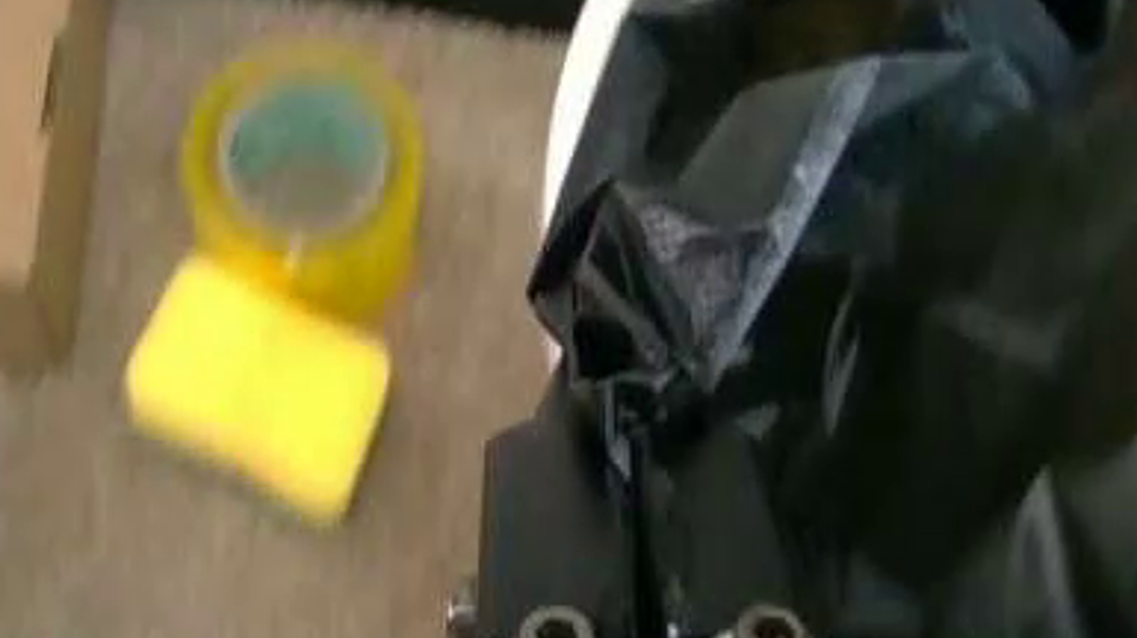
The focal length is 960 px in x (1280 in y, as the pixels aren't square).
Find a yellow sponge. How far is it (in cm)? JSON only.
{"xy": [246, 379], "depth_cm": 45.0}
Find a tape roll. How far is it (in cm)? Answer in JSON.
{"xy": [305, 134], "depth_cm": 52.2}
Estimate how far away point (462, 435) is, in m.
0.490
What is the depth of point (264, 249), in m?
0.466
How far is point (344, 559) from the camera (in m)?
0.451
